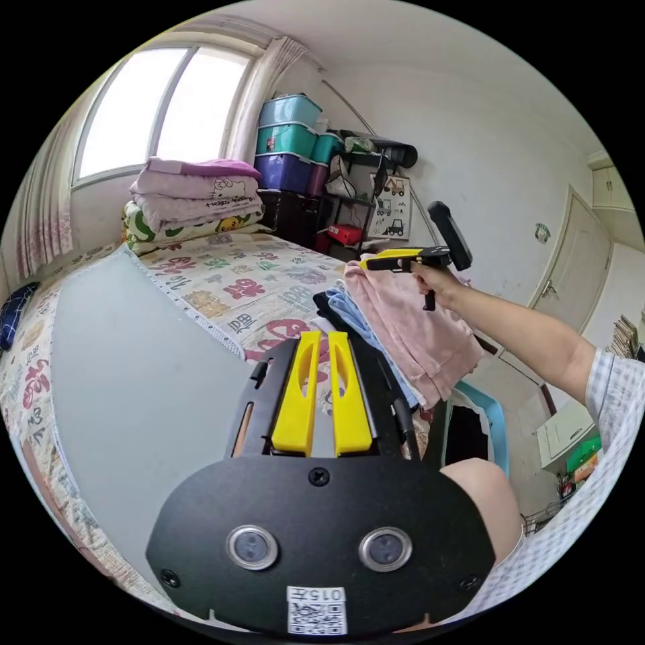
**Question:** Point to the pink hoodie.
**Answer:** (420, 332)

